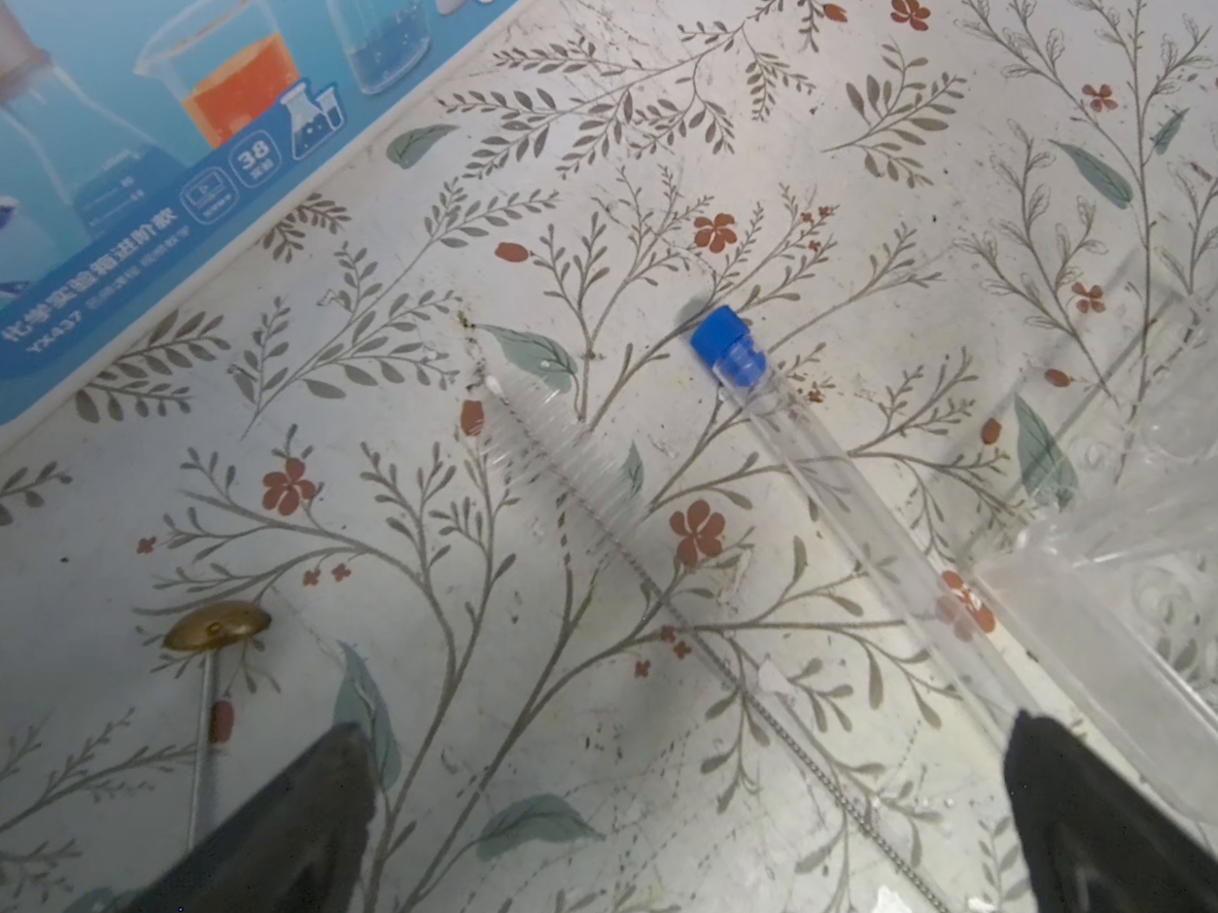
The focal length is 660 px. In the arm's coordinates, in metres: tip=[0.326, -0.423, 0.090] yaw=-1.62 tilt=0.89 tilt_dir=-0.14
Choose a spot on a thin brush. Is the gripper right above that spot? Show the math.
Thin brush: at (531, 429)
Spot straight below the gripper: (652, 737)
Offset right in the image ≈ -0.035 m
Offset up in the image ≈ 0.071 m
Image right, in the arm's axes = (cos(yaw), sin(yaw)) = (cos(-1.62), sin(-1.62)) = (-0.049, -0.999)
Image up, in the arm's axes = (-sin(yaw), cos(yaw)) = (0.999, -0.049)
Move = offset right * image right + offset up * image up = -0.035 * (-0.049, -0.999) + 0.071 * (0.999, -0.049) = (0.073, 0.031) m
Target = tip + move = (0.326, -0.423) + (0.073, 0.031) = (0.399, -0.392) m
Distance to move = sqrt(0.073^2 + 0.031^2) = 0.079 m
Lined up (within 0.02 m)? 0.079 >= 0.02, so no
